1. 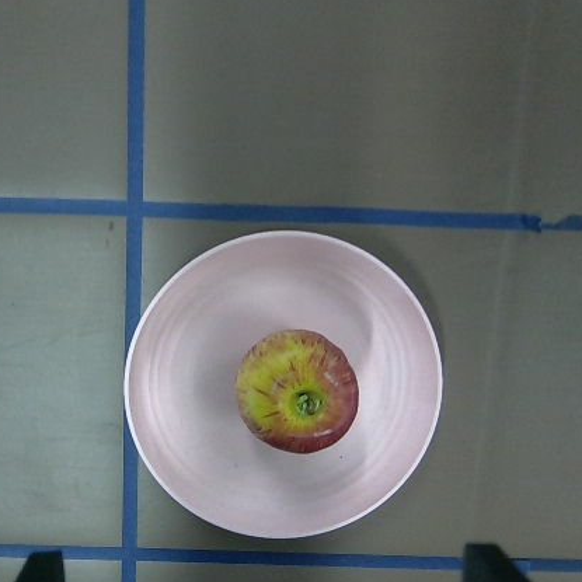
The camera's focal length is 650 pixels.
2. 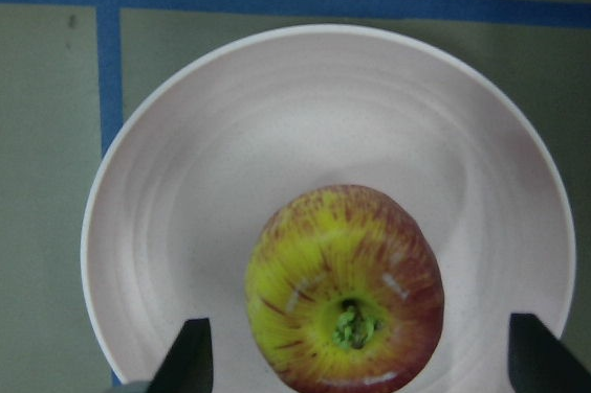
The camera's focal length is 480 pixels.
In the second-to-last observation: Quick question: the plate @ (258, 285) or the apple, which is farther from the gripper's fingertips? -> plate
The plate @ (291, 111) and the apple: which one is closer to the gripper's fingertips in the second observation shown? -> apple
